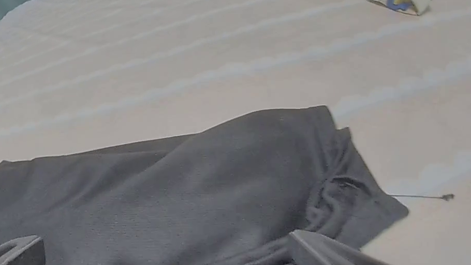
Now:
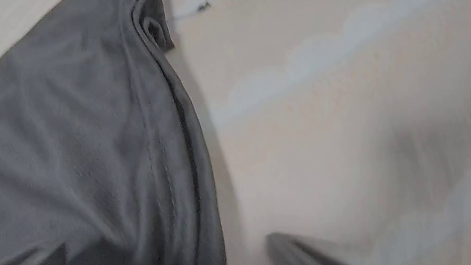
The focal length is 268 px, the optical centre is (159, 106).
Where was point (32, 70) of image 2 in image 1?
[231, 194]
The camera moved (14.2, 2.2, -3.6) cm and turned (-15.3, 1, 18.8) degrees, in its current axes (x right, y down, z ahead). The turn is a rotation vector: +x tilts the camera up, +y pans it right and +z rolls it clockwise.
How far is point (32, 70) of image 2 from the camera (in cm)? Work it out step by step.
Match in image 1: (231, 194)
Lens distortion: too large to triangulate
Depth ≈ 19.0 cm
